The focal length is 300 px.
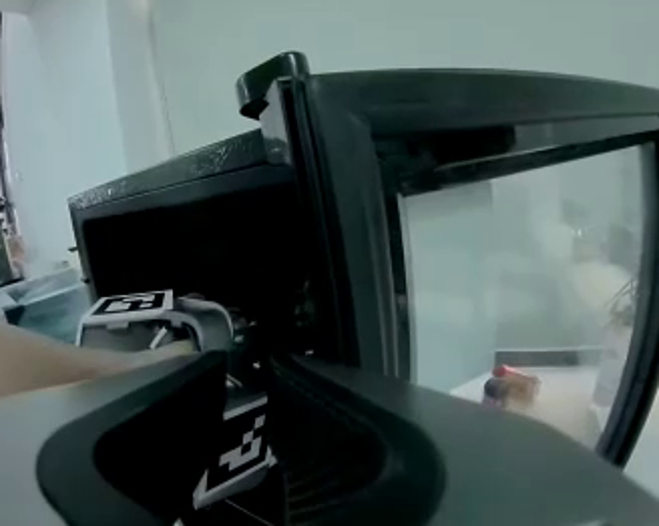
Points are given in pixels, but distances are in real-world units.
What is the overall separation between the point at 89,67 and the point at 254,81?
137.7cm

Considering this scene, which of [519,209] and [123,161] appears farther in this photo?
[123,161]

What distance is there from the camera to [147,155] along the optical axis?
95.8 cm

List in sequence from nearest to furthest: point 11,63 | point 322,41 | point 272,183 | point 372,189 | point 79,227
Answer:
point 372,189 → point 272,183 → point 79,227 → point 322,41 → point 11,63

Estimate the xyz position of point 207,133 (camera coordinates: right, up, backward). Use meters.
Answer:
(-0.418, 0.454, -0.939)

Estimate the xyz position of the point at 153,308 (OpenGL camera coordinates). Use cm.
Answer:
(-11.6, -3.4, -18.3)

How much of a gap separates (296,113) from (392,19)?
0.770 metres

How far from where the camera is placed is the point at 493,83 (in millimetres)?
97

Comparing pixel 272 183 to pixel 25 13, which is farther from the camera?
pixel 25 13

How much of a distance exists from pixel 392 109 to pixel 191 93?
3.672 feet

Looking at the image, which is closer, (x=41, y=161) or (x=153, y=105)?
(x=153, y=105)

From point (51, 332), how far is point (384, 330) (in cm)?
100.2

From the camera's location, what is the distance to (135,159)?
913 mm

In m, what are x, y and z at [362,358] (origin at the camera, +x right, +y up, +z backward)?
(0.011, -0.029, -0.095)

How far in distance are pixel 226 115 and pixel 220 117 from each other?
2.8 centimetres

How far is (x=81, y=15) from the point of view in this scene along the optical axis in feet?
2.458

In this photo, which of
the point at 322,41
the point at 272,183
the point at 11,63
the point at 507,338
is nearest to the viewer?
the point at 272,183

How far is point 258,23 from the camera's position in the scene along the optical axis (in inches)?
28.47

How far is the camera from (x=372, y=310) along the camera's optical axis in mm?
92

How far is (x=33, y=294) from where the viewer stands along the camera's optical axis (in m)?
0.833

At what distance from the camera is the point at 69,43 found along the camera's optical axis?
0.832 m

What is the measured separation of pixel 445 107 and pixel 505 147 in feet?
0.177

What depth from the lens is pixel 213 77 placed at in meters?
0.848
